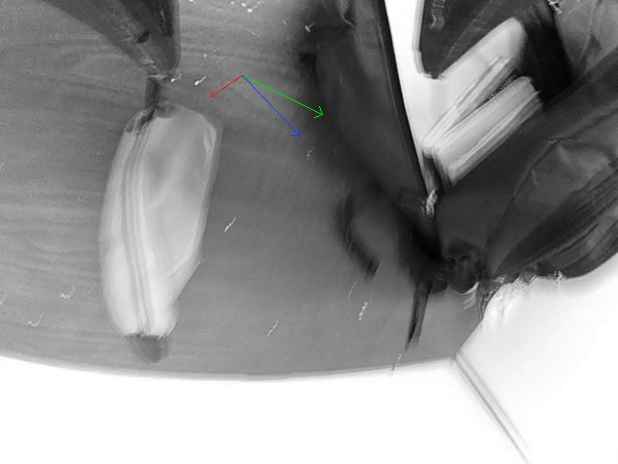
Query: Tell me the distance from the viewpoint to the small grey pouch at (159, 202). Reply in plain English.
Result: Roughly 21.4 cm.
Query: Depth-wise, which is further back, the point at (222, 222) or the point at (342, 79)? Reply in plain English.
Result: I think the point at (222, 222).
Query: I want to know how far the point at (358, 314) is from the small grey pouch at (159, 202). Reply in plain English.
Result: They're about 36.2 cm apart.
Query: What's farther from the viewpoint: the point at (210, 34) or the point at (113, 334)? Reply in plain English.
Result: The point at (113, 334) sits farther back.
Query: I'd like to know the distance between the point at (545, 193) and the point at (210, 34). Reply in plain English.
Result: approx 28.1 cm
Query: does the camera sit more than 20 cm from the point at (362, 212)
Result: Yes
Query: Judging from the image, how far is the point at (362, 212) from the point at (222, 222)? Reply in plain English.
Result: Roughly 16.2 cm in a straight line.
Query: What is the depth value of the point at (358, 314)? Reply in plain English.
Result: Looks like 48.9 cm.
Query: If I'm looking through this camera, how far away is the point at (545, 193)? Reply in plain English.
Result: Estimated at 16.5 cm.
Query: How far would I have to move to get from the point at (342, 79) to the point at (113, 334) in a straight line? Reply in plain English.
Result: It's about 41.0 cm.
